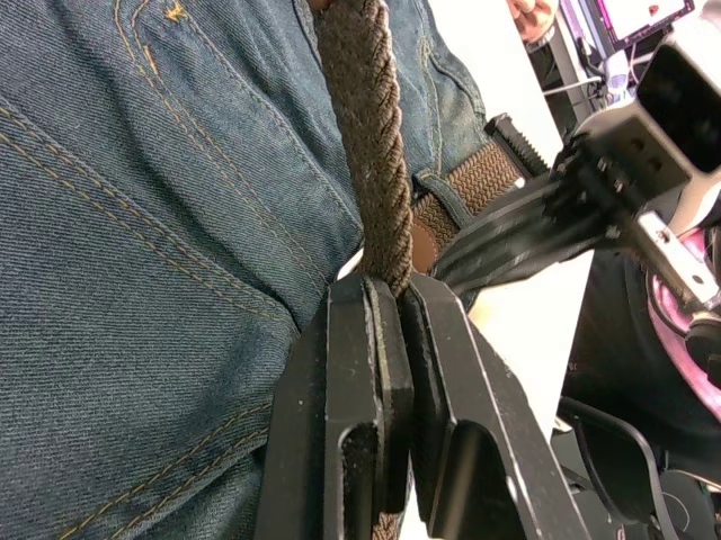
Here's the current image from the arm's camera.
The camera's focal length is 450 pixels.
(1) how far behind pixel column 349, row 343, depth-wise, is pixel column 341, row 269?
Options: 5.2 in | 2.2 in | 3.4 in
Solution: 5.2 in
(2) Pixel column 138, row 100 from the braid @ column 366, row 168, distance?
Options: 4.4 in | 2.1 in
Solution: 4.4 in
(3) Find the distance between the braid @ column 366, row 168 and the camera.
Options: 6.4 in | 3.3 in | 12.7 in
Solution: 3.3 in
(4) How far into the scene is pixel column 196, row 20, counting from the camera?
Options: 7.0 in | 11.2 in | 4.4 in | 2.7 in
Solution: 7.0 in
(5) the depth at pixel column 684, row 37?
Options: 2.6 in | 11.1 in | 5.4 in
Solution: 5.4 in
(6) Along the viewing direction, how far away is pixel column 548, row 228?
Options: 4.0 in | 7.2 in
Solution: 7.2 in
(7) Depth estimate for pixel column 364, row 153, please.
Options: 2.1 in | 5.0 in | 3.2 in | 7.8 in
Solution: 3.2 in
